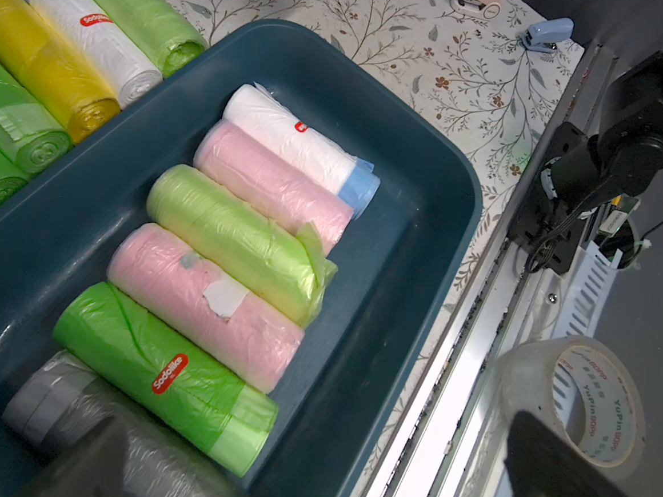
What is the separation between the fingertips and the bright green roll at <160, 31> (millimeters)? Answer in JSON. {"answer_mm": 335}
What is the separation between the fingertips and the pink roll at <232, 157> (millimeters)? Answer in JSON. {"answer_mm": 235}
